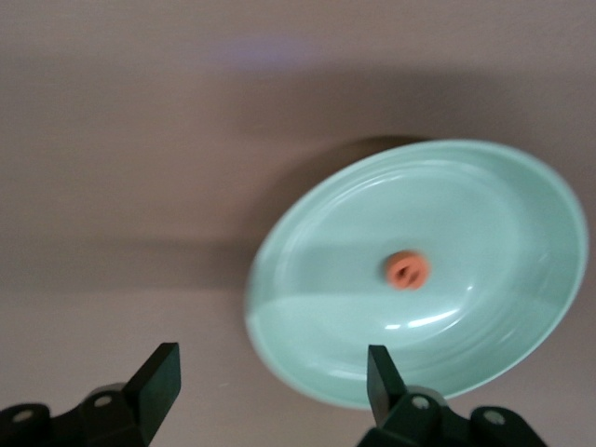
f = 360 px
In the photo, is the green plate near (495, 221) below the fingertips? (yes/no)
no
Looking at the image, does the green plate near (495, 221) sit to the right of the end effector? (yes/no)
yes
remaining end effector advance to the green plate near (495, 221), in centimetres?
6 centimetres
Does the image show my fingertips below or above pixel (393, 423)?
above
